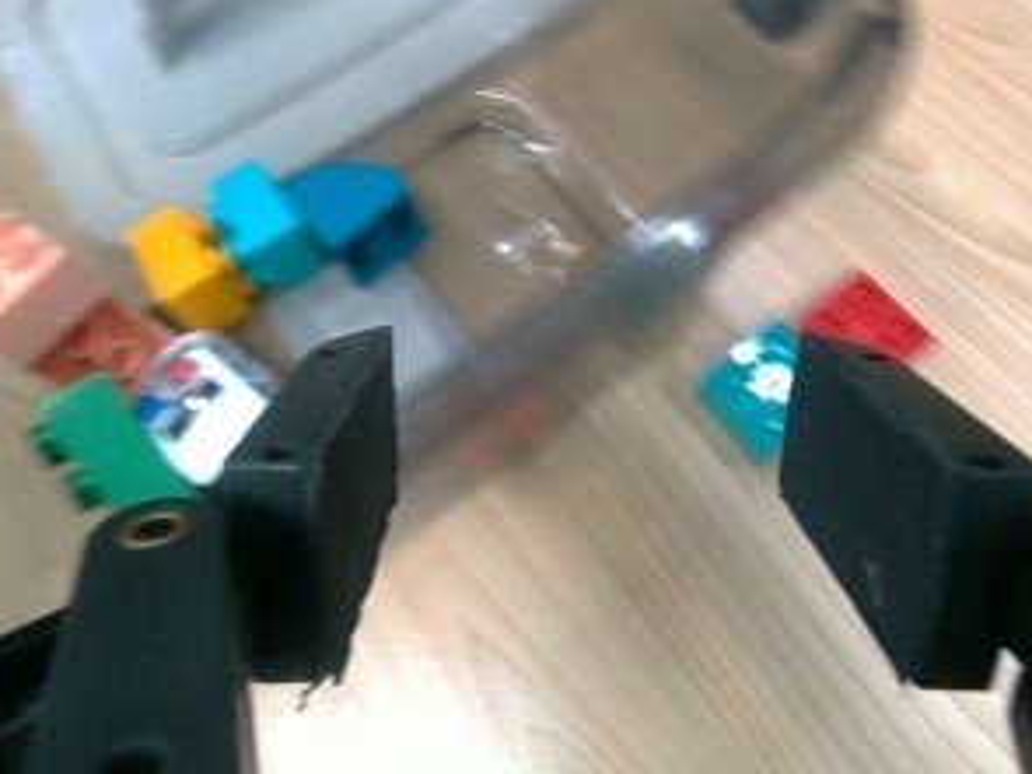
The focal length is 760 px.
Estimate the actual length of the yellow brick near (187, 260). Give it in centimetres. about 4.2 centimetres
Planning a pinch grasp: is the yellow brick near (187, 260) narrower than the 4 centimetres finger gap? yes
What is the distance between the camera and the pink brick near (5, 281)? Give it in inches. about 8.0 inches
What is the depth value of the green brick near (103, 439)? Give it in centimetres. about 20.5 centimetres
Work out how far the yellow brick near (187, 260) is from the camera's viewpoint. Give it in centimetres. about 23.9 centimetres
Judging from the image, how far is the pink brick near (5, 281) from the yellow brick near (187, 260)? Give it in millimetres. about 50 millimetres
